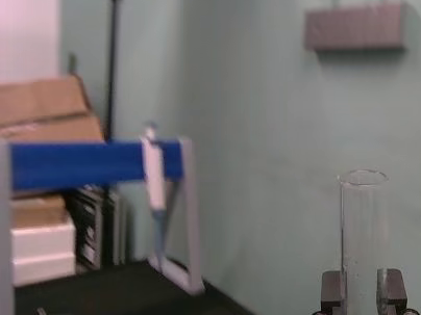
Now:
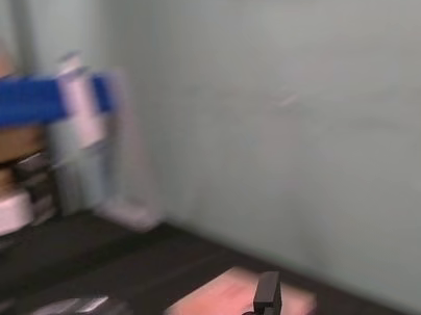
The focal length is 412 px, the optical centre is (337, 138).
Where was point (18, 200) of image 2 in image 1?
[68, 228]
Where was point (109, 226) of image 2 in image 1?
[154, 286]
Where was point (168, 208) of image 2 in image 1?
[205, 262]
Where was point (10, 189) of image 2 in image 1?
[63, 217]
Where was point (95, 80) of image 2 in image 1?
[165, 149]
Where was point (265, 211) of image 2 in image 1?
[300, 285]
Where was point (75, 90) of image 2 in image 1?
[150, 157]
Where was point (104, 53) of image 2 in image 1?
[173, 105]
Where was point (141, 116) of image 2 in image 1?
[195, 169]
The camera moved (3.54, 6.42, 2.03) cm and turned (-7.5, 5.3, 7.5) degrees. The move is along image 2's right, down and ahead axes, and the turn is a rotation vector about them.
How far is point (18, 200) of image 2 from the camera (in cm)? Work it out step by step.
Same point in image 1: (68, 228)
Lens distortion: too large to triangulate
Estimated depth ≈ 149.1 cm
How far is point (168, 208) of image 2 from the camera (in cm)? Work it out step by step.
Same point in image 1: (205, 262)
Lens distortion: small
Without the rotation = (205, 262) rotated by (7.5, -5.3, -7.5) degrees = (181, 227)
Disparity in y = 227 − 208 = 19 px
Pixels from centre = 227 − 138 = 89 px
Depth = (focal length × move down − pixels from centre × move ahead) ÷ disparity = (412 × 6.42 − 89 × 2.03) ÷ 19 = (2645.04 − 180.67) ÷ 19 = 2464.37 ÷ 19 = 129.7 cm
